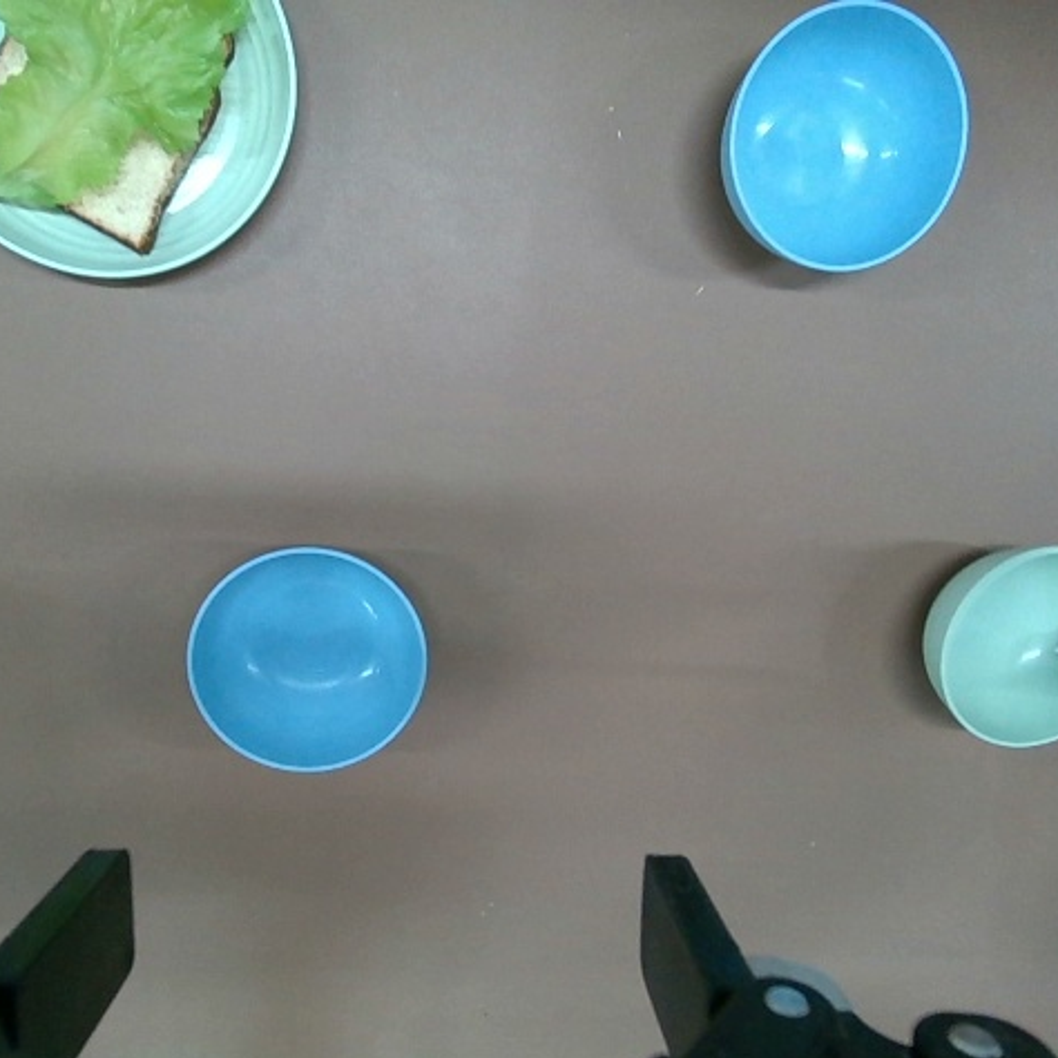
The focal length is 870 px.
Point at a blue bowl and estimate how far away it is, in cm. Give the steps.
Position in the image: (849, 117)
Endpoints: (740, 89), (955, 181)
Apparent size = √((955 - 740)² + (181 - 89)²) = 234 px
Physical size ≈ 12.8 cm
Depth = focal length × physical size / apparent size = 870 × 12.8 / 234 = 47.6 cm
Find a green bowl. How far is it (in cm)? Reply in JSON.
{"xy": [1007, 612], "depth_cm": 58.2}
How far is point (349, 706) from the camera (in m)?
0.532
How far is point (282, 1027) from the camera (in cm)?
60.3
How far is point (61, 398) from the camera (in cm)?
49.0
